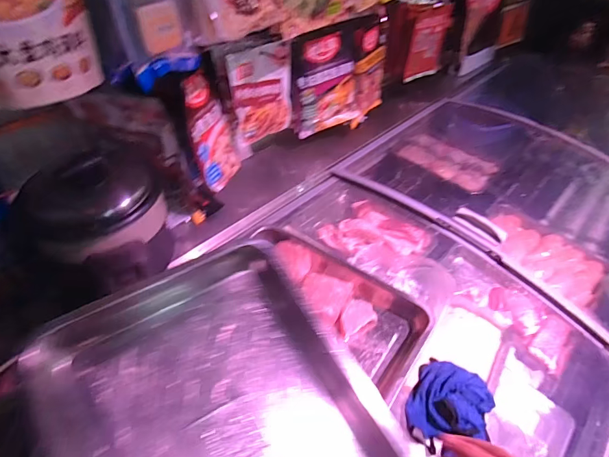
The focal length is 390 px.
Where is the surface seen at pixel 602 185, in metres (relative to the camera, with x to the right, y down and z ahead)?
(1.187, -0.169, 1.540)

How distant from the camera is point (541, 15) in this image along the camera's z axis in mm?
1672

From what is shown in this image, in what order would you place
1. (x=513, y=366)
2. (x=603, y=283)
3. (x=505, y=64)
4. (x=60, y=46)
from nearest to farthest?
1. (x=60, y=46)
2. (x=513, y=366)
3. (x=603, y=283)
4. (x=505, y=64)

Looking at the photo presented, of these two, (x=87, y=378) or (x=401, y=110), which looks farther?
(x=401, y=110)

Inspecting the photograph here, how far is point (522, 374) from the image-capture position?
3.022 feet

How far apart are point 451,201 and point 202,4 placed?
3.484ft

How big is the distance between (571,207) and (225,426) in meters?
1.515

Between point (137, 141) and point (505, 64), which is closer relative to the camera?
point (137, 141)

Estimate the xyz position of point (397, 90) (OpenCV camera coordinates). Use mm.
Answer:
(321, -477, 1338)

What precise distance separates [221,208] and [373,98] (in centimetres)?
57.6

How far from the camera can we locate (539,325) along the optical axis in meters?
0.981

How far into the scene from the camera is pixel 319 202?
1.259 metres

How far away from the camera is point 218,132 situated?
771 mm

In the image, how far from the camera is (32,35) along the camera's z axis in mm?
451

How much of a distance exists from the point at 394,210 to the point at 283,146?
0.403 metres

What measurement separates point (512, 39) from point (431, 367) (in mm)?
1426

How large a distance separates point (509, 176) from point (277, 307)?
1345 millimetres

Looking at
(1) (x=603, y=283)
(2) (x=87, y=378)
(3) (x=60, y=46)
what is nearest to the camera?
(2) (x=87, y=378)

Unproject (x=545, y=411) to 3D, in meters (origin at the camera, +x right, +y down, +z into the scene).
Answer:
(0.512, 0.388, 0.820)

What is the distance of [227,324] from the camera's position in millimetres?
468

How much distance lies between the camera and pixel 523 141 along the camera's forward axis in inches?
61.83

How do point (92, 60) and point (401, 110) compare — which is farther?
point (401, 110)

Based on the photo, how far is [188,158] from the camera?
0.723m
